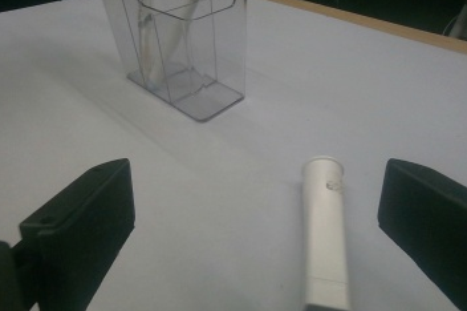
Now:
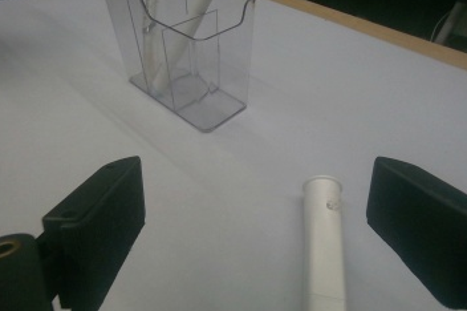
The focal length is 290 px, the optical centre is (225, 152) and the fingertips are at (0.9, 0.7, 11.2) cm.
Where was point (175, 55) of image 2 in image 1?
[170, 46]
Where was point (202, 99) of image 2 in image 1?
[198, 91]
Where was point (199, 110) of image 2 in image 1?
[195, 102]
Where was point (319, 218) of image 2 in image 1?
[318, 198]
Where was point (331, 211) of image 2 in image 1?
[331, 192]
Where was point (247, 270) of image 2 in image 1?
[241, 257]
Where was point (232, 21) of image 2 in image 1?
[225, 4]
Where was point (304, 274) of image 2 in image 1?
[302, 260]
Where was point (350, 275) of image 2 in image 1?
[355, 261]
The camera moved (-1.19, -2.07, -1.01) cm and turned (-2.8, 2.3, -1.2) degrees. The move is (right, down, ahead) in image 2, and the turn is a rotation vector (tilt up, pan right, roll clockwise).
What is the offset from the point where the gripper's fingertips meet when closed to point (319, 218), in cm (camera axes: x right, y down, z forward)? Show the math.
In image 1: (318, 198)
Lens distortion: small
Corrected for the turn = (318, 198) rotated by (2.8, -2.3, 1.2) degrees = (304, 185)
Shift in y = 185 - 218 = -33 px
Pixels from centre = 185 - 152 = 33 px
Depth = (focal length * move down - pixels from centre * move ahead) / shift = (290 * (-2.07) - 33 * (-1.01)) / (-33) = (-600.3 - (-33.33)) / (-33) = -566.97 / (-33) = 17.2 cm
Right of the camera = (x - centre x) * depth / focal length = (319 - 225) * 17.2 / 290 = 5.6 cm
Down from the camera = (y - centre y) * depth / focal length = (218 - 152) * 17.2 / 290 = 3.9 cm
From the fingertips = (right, down, depth) - fingertips = (5.6, 3.9, 17.2) - (0.9, 0.7, 11.2) = (4.7, 3.2, 6.0) cm
Would the fingertips close on that exact spot? no
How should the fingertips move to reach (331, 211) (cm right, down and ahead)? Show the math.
In image 1: (331, 192)
Lens distortion: small
Corrected for the turn = (331, 192) rotated by (2.8, -2.3, 1.2) degrees = (317, 179)
Shift in y = 179 - 211 = -32 px
Pixels from centre = 179 - 152 = 27 px
Depth = (focal length * move down - pixels from centre * move ahead) / shift = (290 * (-2.07) - 27 * (-1.01)) / (-32) = (-600.3 - (-27.27)) / (-32) = -573.03 / (-32) = 17.9 cm
Right of the camera = (x - centre x) * depth / focal length = (331 - 225) * 17.9 / 290 = 6.5 cm
Down from the camera = (y - centre y) * depth / focal length = (211 - 152) * 17.9 / 290 = 3.6 cm
From the fingertips = (right, down, depth) - fingertips = (6.5, 3.6, 17.9) - (0.9, 0.7, 11.2) = (5.6, 2.9, 6.7) cm
Would the fingertips close on that exact spot? no
